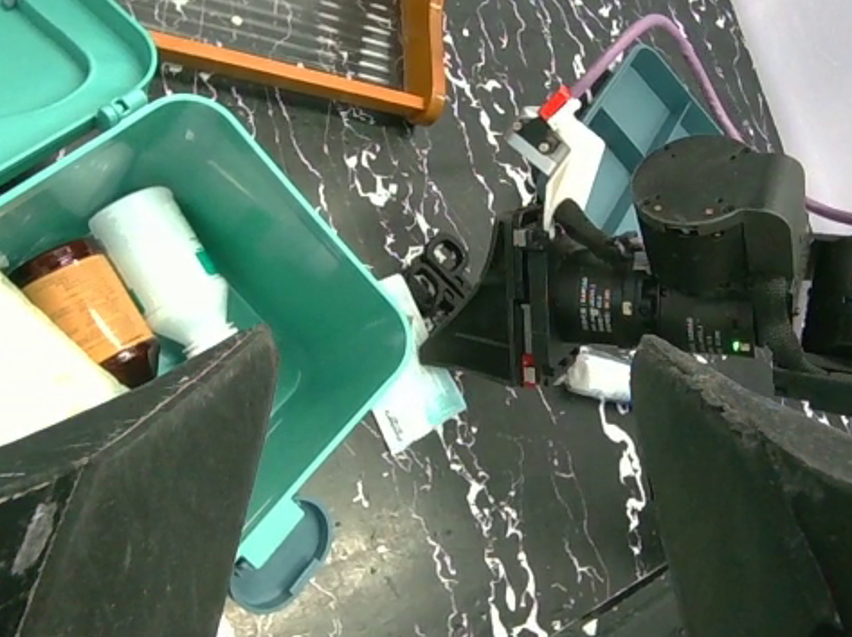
(1) If the robot shifts sideways to the camera's left, does it go toward or away from the white bottle @ (143, 233)?
Solution: toward
(2) Is a small rightward camera yaw a good way to centre the white bottle @ (143, 233)?
Solution: no
(3) If the photo were rotated a quarter turn clockwise, would the brown bottle @ (71, 283) end up nearer the top or bottom?
Solution: top
